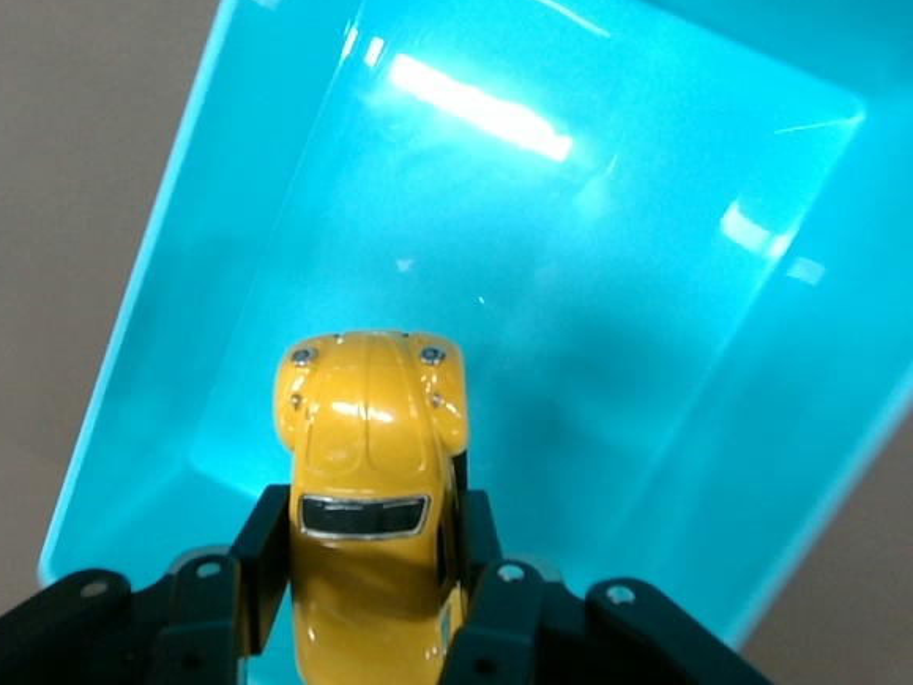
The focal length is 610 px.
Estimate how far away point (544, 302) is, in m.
0.291
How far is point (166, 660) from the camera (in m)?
0.085
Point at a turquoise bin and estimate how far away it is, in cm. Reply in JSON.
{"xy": [156, 354], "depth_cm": 24.5}
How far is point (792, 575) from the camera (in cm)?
30.3
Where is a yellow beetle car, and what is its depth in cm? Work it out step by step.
Location: (369, 497)
Edge pixels: (289, 508), (462, 508)
Size in pixels = 462 - 289 = 173 px
True size: about 4.2 cm
Distance from the camera = focal length * true size / size in pixels = 610 * 4.2 / 173 = 14.8 cm
